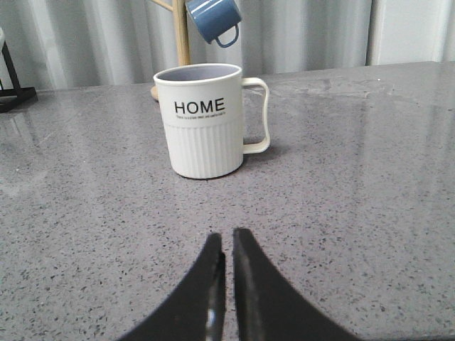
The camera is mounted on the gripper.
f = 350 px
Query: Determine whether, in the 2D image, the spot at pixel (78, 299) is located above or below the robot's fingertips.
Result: below
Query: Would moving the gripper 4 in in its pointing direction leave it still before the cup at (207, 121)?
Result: yes
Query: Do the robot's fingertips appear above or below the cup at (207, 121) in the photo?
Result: below
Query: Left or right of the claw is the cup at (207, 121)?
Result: left
